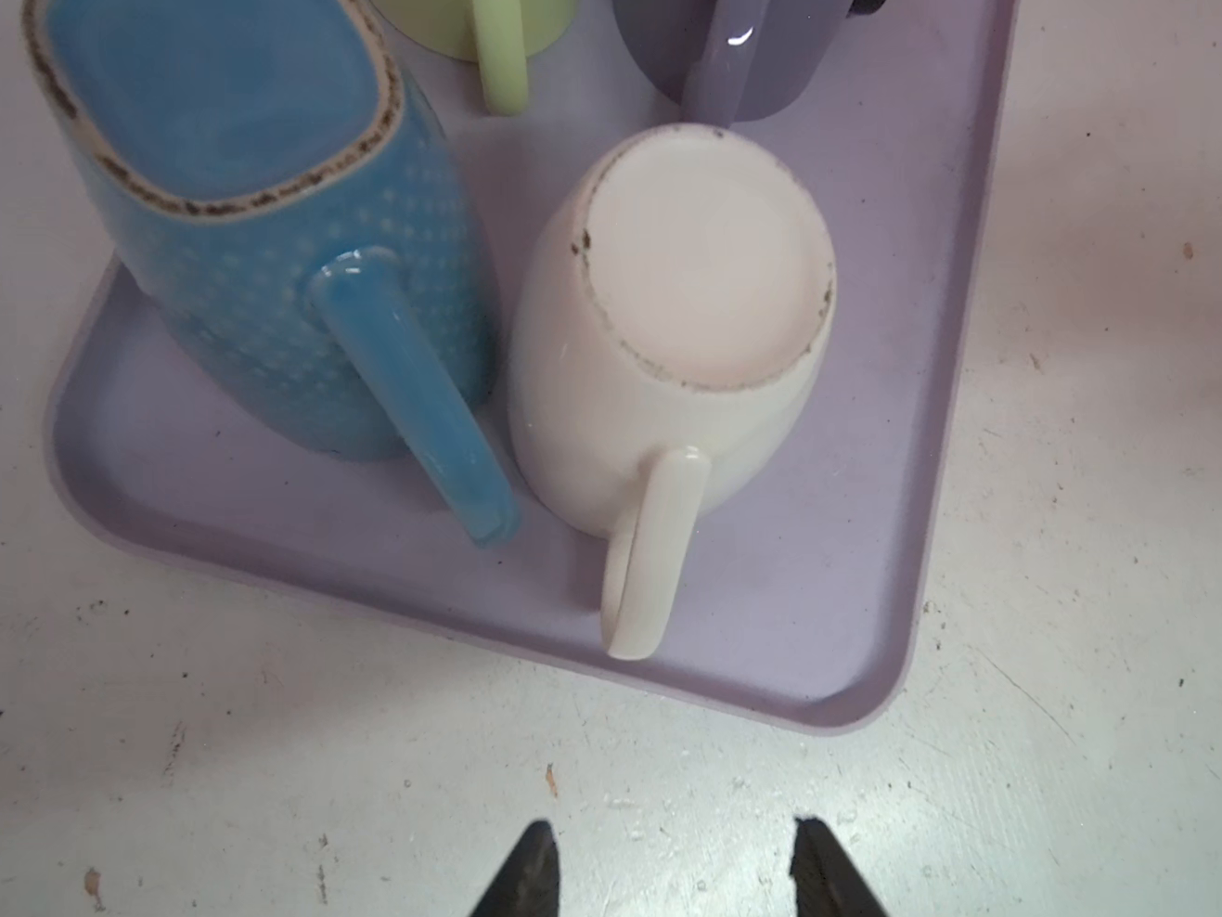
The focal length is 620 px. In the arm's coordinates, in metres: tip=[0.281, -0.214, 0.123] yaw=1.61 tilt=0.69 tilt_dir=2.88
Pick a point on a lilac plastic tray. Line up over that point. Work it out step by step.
Lilac plastic tray: pixel (178, 479)
Where the gripper would land: (586, 744)
Gap right in the picture: about -0.121 m
Gap up in the picture: about 0.075 m
Picture right, in the arm's axes = (cos(yaw), sin(yaw)) = (cos(1.61), sin(1.61)) = (-0.039, 0.999)
Picture up, in the arm's axes = (-sin(yaw), cos(yaw)) = (-0.999, -0.039)
Move = gap right * picture right + gap up * picture up = -0.121 * (-0.039, 0.999) + 0.075 * (-0.999, -0.039) = (-0.070, -0.124) m
Goal = tip + move = (0.281, -0.214) + (-0.070, -0.124) = (0.211, -0.338) m
Length of the move = sqrt((-0.070)^2 + (-0.124)^2) = 0.142 m
Already lined up (within 0.02 m)? 0.142 >= 0.02, so no
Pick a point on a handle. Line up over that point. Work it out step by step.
Handle: pixel (357, 297)
Where the gripper would land: (586, 744)
Gap right in the picture: about -0.055 m
Gap up in the picture: about 0.091 m
Picture right, in the arm's axes = (cos(yaw), sin(yaw)) = (cos(1.61), sin(1.61)) = (-0.039, 0.999)
Picture up, in the arm's axes = (-sin(yaw), cos(yaw)) = (-0.999, -0.039)
Move = gap right * picture right + gap up * picture up = -0.055 * (-0.039, 0.999) + 0.091 * (-0.999, -0.039) = (-0.089, -0.058) m
Goal = tip + move = (0.281, -0.214) + (-0.089, -0.058) = (0.192, -0.272) m
Length of the move = sqrt((-0.089)^2 + (-0.058)^2) = 0.106 m
Already lined up (within 0.02 m)? 0.106 >= 0.02, so no
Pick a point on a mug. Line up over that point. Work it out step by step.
Mug: pixel (252, 131)
Where the gripper would land: (586, 744)
Gap right in the picture: about -0.069 m
Gap up in the picture: about 0.109 m
Picture right, in the arm's axes = (cos(yaw), sin(yaw)) = (cos(1.61), sin(1.61)) = (-0.039, 0.999)
Picture up, in the arm's axes = (-sin(yaw), cos(yaw)) = (-0.999, -0.039)
Move = gap right * picture right + gap up * picture up = -0.069 * (-0.039, 0.999) + 0.109 * (-0.999, -0.039) = (-0.106, -0.073) m
Goal = tip + move = (0.281, -0.214) + (-0.106, -0.073) = (0.175, -0.287) m
Length of the move = sqrt((-0.106)^2 + (-0.073)^2) = 0.129 m
Already lined up (within 0.02 m)? 0.129 >= 0.02, so no
